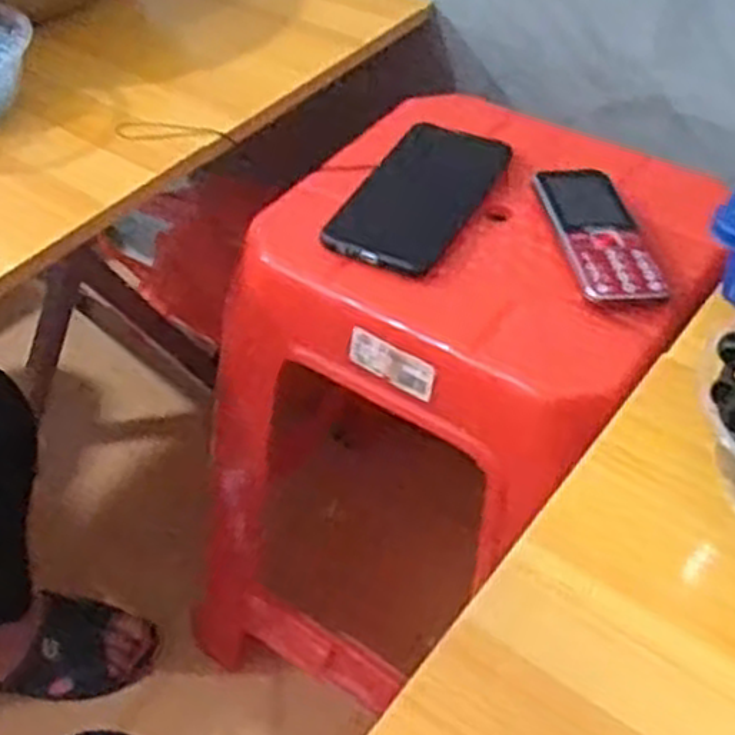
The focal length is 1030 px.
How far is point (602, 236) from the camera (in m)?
0.659
